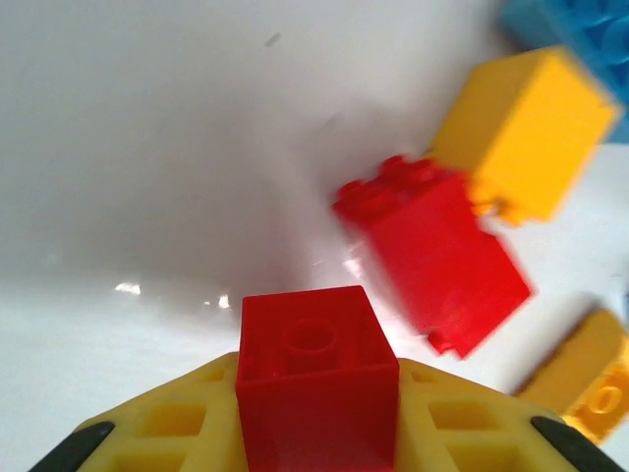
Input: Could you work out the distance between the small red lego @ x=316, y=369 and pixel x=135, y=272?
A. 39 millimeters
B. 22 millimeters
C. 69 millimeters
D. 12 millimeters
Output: C
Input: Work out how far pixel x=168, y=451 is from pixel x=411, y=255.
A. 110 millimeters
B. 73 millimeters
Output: B
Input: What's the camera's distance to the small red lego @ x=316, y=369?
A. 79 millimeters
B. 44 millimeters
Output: A
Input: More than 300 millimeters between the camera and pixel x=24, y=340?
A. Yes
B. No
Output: B
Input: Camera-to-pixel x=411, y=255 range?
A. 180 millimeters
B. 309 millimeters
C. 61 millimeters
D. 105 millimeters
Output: D
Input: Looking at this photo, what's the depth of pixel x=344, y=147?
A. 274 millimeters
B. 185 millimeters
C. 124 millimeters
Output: C
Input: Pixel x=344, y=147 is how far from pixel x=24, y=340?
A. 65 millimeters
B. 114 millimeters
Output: B
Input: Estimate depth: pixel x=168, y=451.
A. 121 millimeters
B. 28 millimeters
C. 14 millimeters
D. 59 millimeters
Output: D
